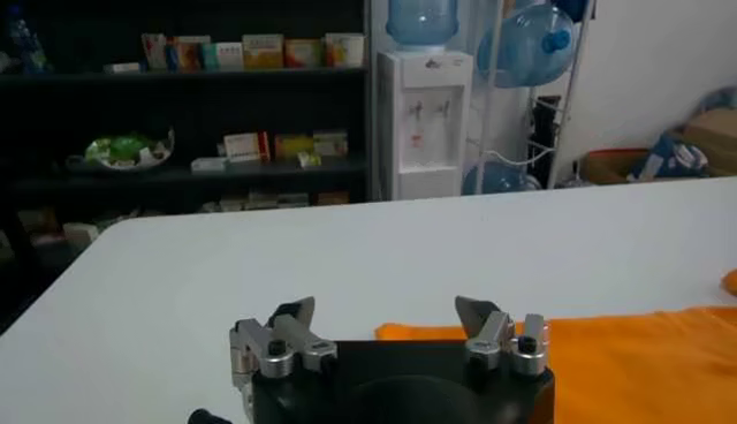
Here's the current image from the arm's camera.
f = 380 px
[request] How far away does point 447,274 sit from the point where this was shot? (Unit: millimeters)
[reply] The camera is 372 mm from point 447,274.
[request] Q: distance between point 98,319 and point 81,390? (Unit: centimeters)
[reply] That's roughly 7.6 cm.
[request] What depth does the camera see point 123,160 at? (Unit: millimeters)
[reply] About 1440 mm.
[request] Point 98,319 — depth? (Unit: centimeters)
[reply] Depth: 32.6 cm.
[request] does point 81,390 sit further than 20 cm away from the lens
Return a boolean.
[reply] true
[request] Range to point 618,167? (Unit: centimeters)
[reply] 203.0 cm, roughly.
